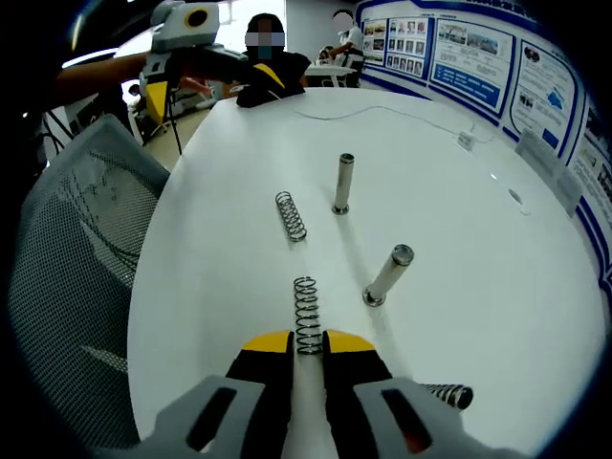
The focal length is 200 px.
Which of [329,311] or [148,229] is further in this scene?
[148,229]

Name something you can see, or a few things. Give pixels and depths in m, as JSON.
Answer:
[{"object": "spring", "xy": [306, 310], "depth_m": 0.131}]

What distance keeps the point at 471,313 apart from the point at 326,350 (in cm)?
13.2

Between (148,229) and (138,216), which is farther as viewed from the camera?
(138,216)

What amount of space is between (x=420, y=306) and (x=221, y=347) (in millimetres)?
146

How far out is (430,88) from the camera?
5.888ft

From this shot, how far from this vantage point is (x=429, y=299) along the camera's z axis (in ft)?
0.435

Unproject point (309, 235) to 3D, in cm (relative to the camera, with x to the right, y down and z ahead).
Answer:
(0.0, 0.0, 17.2)

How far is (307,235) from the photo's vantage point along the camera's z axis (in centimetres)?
17.2

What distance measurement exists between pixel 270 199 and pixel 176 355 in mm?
169

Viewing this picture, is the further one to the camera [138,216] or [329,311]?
[138,216]

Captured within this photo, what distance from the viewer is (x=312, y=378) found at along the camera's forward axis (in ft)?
0.336

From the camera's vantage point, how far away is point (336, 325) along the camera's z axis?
12.5cm

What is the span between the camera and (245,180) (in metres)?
0.225

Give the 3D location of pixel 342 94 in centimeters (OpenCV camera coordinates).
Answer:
(10.9, -47.1, 54.2)

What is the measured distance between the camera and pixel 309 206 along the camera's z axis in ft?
0.641

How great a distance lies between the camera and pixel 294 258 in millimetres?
158

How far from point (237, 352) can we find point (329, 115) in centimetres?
43.9
